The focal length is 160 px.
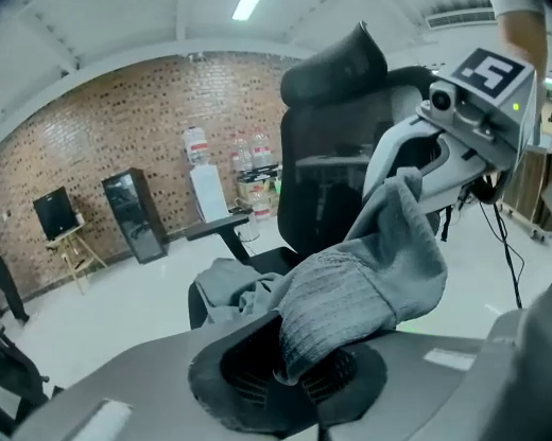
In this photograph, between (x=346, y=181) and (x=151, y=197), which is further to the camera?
(x=151, y=197)

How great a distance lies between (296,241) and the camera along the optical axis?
24.48 inches

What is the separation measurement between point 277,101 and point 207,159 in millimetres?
1454

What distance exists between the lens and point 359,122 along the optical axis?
34.3 centimetres

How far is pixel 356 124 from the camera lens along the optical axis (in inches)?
13.84

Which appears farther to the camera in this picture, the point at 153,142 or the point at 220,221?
the point at 153,142

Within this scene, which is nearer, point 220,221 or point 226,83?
point 220,221

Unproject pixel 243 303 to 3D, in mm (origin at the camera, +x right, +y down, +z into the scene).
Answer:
(-88, 224, 399)

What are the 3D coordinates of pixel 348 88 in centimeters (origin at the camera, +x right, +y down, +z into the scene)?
(18.3, -33.9, 32.4)

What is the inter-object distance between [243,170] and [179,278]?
154.0 centimetres

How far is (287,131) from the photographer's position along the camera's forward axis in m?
0.559

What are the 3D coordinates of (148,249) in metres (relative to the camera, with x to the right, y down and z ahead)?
(-1.514, 0.336, 1.601)

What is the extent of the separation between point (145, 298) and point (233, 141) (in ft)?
6.939

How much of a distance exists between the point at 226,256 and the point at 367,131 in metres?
1.548

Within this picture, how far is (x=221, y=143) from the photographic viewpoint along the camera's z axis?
2.031 meters

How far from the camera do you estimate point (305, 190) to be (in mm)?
541

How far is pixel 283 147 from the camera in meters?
0.596

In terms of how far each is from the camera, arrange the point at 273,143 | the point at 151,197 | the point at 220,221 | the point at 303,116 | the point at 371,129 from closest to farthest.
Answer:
the point at 371,129 < the point at 303,116 < the point at 220,221 < the point at 151,197 < the point at 273,143

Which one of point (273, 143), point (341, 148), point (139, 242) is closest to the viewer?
point (341, 148)

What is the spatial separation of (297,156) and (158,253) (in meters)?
1.982

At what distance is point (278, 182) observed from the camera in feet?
7.046

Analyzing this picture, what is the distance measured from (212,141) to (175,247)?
148.6 centimetres

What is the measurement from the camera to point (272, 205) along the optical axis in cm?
214.9
